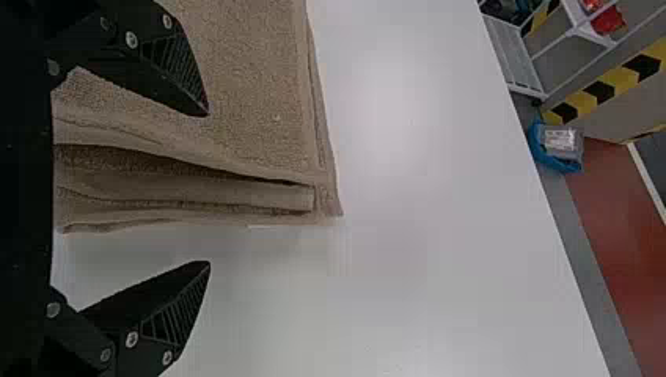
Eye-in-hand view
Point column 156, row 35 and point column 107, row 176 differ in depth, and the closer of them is point column 156, row 35.
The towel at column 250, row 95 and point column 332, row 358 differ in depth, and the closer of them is point column 332, row 358.
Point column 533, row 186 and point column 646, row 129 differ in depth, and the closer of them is point column 533, row 186.
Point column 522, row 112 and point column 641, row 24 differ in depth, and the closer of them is point column 641, row 24.
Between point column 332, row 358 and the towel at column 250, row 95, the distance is 18.9 cm.
